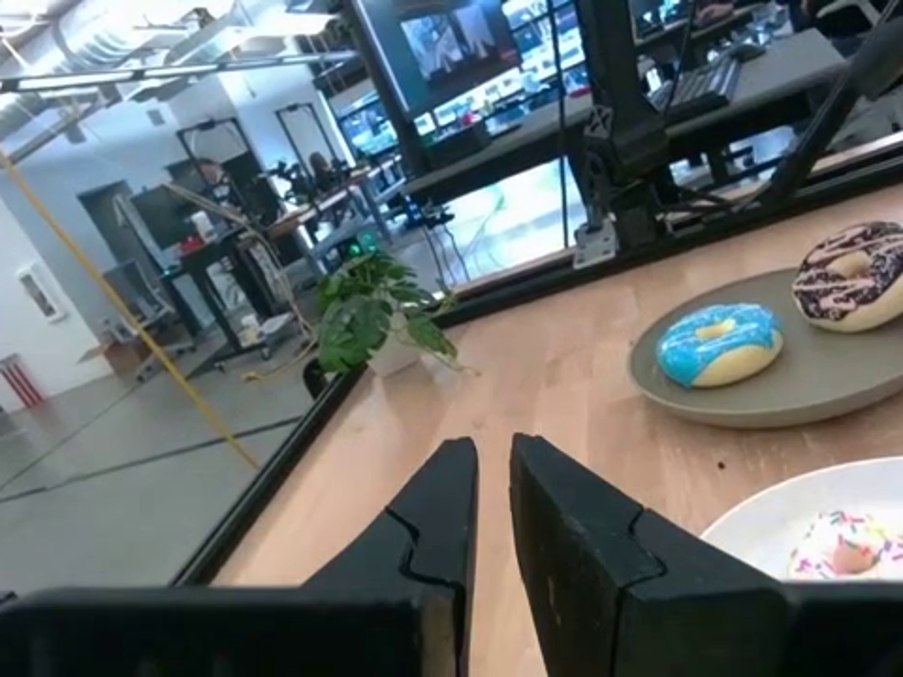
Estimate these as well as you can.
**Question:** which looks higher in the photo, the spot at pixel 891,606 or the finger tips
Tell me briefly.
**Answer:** In the photo, the finger tips appear higher than the spot at pixel 891,606.

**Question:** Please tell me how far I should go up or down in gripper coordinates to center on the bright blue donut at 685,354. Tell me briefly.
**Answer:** Move the gripper 9 cm down.

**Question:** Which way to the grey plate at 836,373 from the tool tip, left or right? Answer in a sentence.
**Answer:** The lateral correction needed for the grey plate at 836,373 is to the right.

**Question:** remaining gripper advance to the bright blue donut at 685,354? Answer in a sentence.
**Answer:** The gripper's remaining advance to be level with the bright blue donut at 685,354 is 29 cm.

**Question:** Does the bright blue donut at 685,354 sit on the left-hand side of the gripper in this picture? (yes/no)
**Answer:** No

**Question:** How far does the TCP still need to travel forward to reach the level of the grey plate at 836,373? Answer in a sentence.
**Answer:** In the gripper's forward direction, the gap from the tips to the grey plate at 836,373 measures 24 cm.

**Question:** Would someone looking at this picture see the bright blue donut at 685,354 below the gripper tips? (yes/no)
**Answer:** No.

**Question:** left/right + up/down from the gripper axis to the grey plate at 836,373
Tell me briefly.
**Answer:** Move 24 cm right and 9 cm down.

